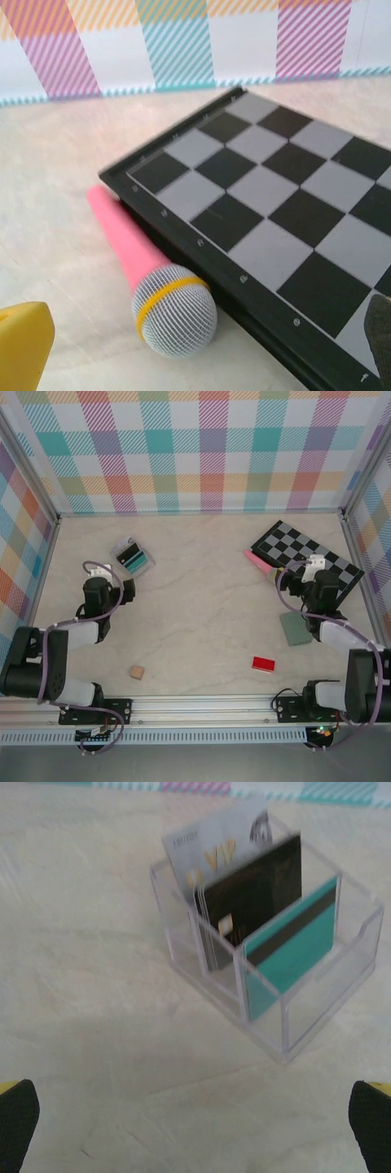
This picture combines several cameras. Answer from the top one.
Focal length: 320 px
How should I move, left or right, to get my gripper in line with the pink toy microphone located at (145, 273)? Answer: left
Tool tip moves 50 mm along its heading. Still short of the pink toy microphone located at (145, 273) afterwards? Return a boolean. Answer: true
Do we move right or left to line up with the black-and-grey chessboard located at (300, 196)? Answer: right
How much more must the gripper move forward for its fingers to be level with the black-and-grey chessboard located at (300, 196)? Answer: around 147 mm
